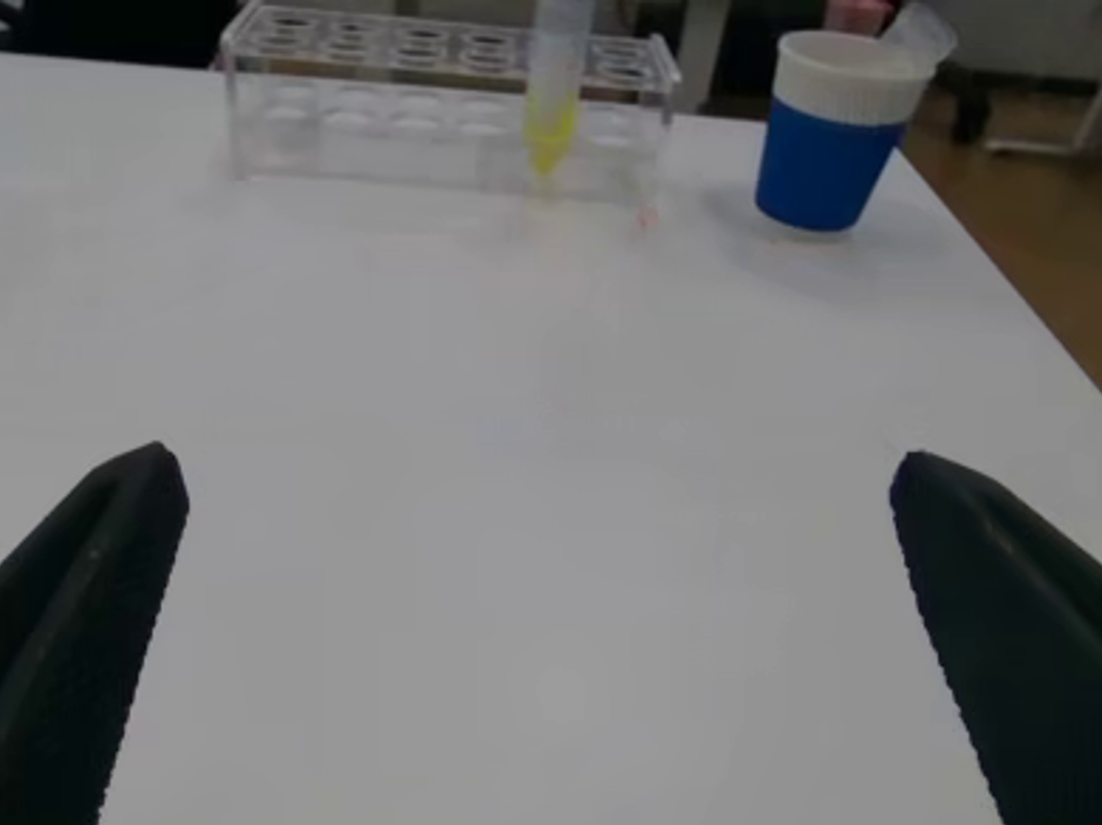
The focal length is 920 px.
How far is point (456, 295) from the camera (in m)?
0.436
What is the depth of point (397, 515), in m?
0.319
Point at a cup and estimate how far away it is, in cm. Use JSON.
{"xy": [851, 80], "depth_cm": 44.1}
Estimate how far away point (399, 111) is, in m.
0.534
